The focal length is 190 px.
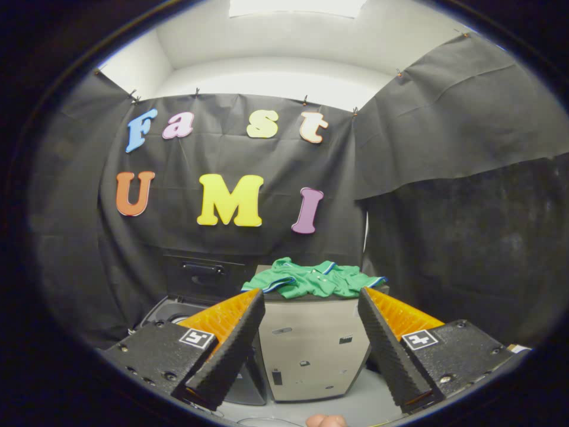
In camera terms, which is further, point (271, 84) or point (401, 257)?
point (271, 84)

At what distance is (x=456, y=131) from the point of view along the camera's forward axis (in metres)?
0.384

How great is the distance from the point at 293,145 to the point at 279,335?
1.052m

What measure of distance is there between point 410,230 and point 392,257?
19.8 centimetres

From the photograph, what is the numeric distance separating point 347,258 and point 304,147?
80.5cm

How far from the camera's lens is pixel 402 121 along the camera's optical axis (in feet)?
2.145

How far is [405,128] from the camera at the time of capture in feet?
2.114

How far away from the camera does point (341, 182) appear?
1.086 m

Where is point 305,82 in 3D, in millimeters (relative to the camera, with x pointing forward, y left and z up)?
(1058, -98, 1085)

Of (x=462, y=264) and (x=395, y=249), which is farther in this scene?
(x=395, y=249)

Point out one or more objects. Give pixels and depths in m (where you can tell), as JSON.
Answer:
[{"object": "pale floor", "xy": [357, 405]}, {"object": "grey box-like stand", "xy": [313, 350], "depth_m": 0.409}, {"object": "dark washing machine", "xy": [168, 311]}]

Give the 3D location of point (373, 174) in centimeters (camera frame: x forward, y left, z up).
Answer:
(91.2, -46.1, 24.3)

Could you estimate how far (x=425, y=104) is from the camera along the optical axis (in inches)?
19.13

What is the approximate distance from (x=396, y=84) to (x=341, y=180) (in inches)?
29.53

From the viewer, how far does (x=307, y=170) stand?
1069mm

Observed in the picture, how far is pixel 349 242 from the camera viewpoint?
1085mm

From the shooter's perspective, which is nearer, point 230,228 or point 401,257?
point 401,257

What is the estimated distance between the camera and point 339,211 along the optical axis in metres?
1.079
